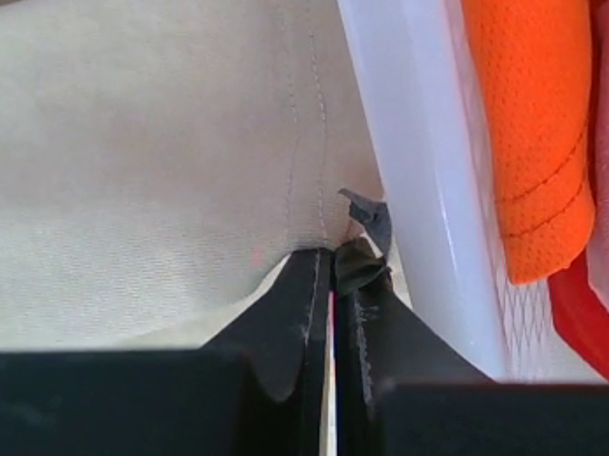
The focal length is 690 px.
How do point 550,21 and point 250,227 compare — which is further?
point 250,227

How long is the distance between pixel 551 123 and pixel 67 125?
0.532 feet

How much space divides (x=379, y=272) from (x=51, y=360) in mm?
86

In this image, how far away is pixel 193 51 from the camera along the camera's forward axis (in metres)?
0.206

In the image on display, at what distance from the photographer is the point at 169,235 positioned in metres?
0.231

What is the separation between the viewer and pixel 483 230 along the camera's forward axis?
0.400 feet

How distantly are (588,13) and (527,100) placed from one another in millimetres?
19

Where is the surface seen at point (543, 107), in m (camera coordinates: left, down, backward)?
(-0.040, -0.020, -0.111)

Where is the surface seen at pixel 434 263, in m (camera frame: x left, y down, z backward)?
(-0.024, 0.006, -0.124)

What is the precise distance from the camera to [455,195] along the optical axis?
11.7 centimetres

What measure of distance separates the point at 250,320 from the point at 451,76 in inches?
1.92

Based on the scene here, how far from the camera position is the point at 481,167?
0.385 feet

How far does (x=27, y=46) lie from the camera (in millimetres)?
209

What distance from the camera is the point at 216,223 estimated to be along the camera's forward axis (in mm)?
229

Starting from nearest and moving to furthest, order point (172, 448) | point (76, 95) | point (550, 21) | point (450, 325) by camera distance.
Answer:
point (172, 448)
point (550, 21)
point (450, 325)
point (76, 95)

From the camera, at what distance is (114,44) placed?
0.208 metres

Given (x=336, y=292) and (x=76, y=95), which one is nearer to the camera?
(x=336, y=292)

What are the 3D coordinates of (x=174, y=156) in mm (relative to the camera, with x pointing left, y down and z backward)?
(42, -23, -223)

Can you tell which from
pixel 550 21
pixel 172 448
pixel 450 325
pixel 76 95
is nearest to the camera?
pixel 172 448

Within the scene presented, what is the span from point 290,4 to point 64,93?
0.258 feet

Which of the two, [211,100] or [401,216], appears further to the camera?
[211,100]

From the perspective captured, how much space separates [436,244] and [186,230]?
124 millimetres

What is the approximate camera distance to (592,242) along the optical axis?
130 millimetres
